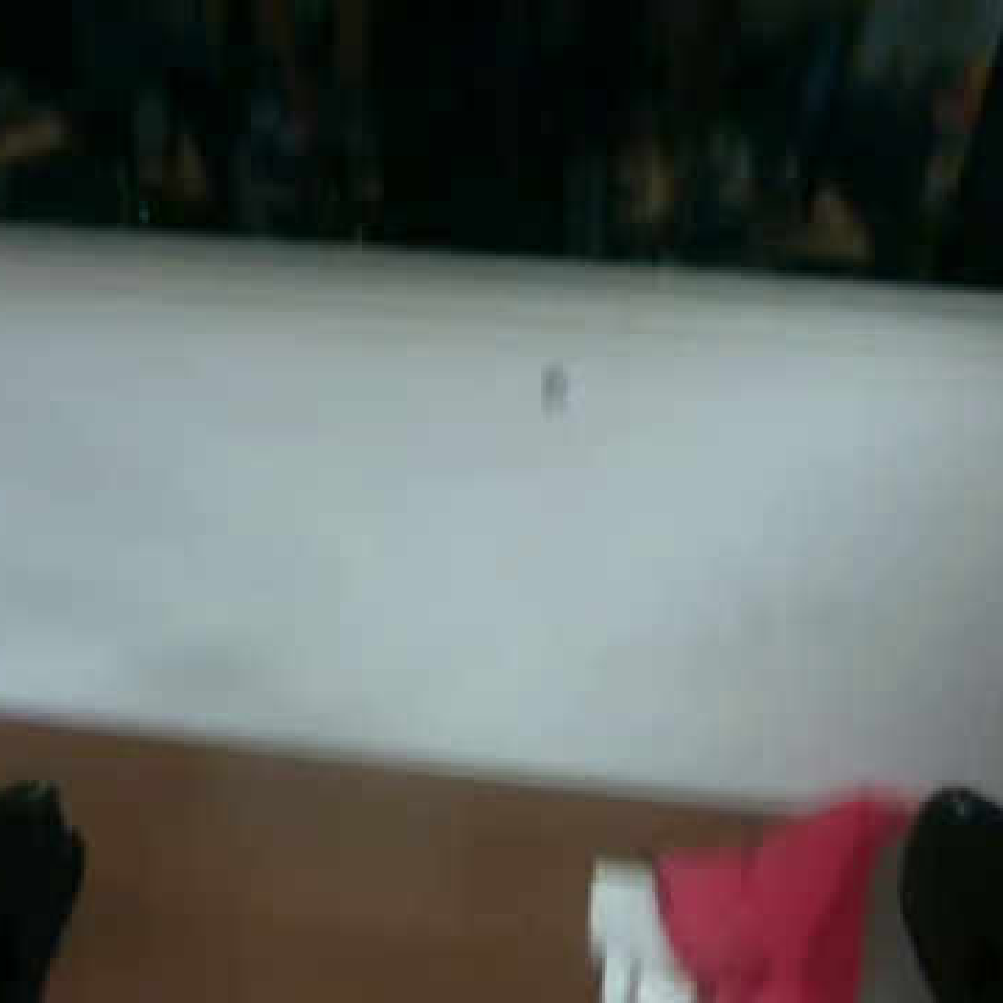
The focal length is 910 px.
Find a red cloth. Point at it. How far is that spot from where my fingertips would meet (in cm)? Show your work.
Where the fingertips would meet: pixel (486, 831), depth: about 9.5 cm
Red cloth: pixel (764, 904), depth: about 61.8 cm
Ahead = object depth - fingertip depth = 61.8 - 9.5 = 52.3 cm
Right of the fingertips: about 19.0 cm
Down from the fingertips: about 24.4 cm
Total distance = sqrt(ahead^2 + right^2 + down^2) = sqrt(52.3^2 + 19.0^2 + 24.4^2) = 60.8 cm
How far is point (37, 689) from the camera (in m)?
0.751
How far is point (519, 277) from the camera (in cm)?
55.2
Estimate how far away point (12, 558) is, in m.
0.684
